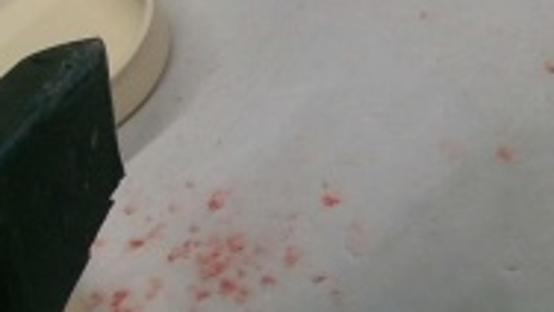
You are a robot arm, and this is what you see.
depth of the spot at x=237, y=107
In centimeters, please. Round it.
20 cm.
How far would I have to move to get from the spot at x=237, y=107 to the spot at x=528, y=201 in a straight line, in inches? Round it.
3 in.
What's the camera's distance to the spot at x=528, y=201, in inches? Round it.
6 in.
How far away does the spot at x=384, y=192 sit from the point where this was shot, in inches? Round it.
7 in.
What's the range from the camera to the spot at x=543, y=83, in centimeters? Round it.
17 cm.
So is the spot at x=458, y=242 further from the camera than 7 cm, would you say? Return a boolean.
True
